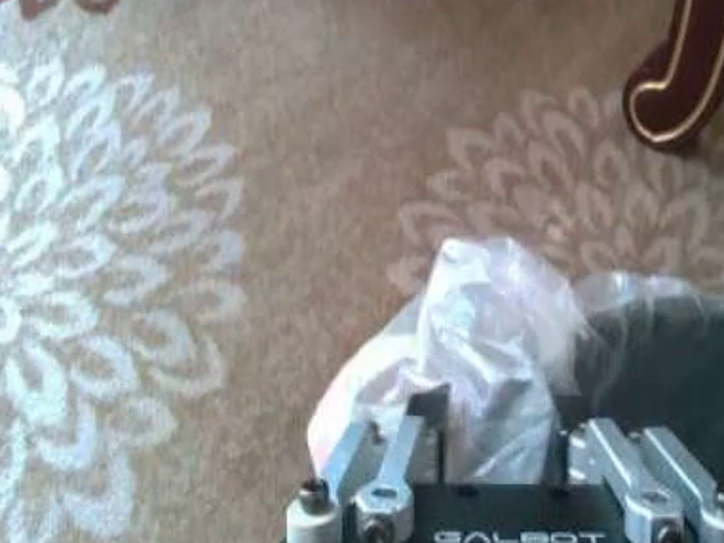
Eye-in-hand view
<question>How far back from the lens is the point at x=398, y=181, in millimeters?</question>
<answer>613</answer>
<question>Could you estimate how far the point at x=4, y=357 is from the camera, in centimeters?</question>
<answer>55.1</answer>
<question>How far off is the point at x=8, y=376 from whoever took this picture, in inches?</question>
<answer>21.4</answer>
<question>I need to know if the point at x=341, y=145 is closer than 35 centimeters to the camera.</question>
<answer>no</answer>
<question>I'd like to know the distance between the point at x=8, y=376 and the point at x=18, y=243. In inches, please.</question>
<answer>4.2</answer>
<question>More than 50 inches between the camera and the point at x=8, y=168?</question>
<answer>no</answer>
